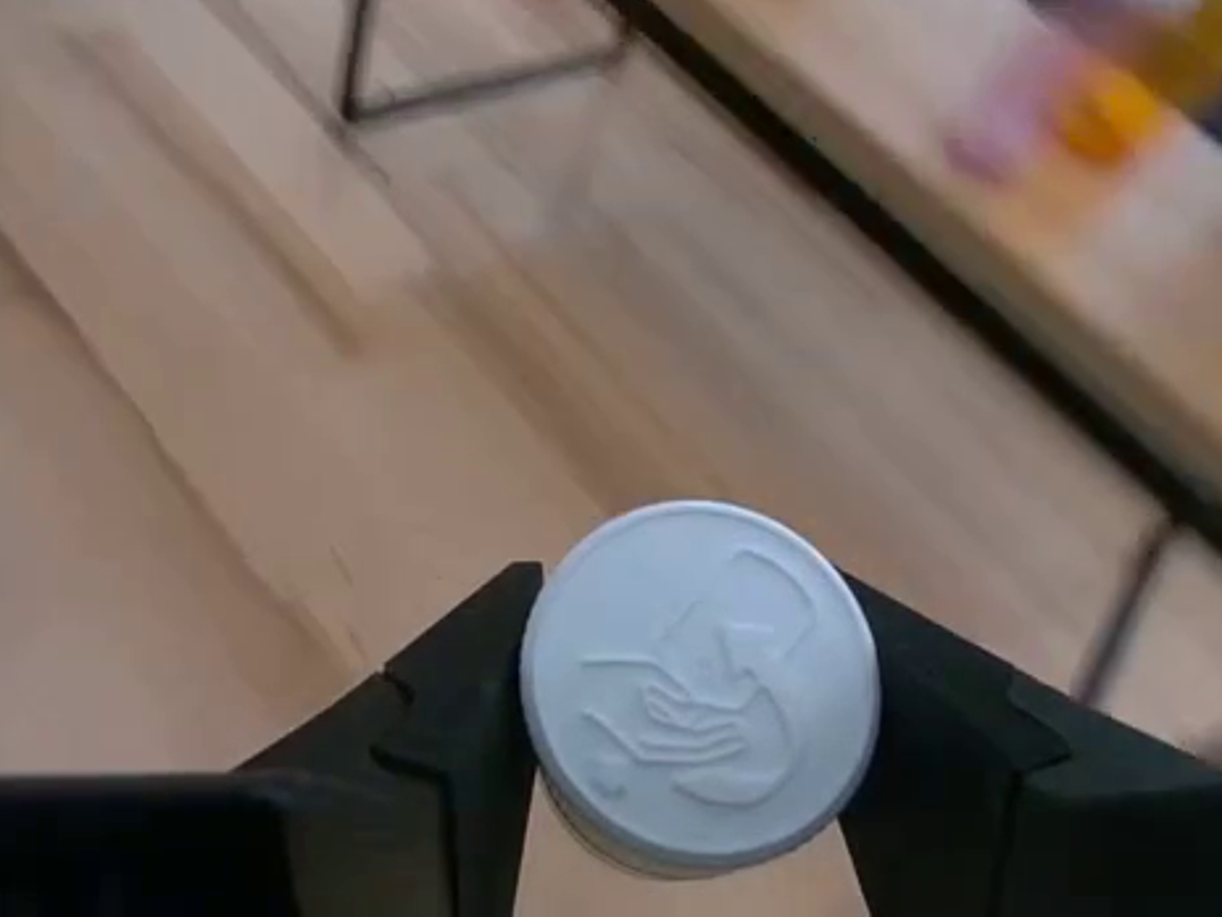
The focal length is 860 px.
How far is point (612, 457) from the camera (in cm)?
33.1
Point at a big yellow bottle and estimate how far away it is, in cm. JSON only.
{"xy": [1170, 75], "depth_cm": 26.0}
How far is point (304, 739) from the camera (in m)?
0.063
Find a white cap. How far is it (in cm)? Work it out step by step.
Pixel: (701, 689)
Endpoints: (637, 510), (764, 859)
Apparent span = √((764 - 637)² + (859 - 510)²) = 371 px
Actual span ≈ 3.2 cm
Distance = focal length × actual span / apparent span = 860 × 3.2 / 371 = 7.4 cm
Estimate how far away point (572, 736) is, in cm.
7.4
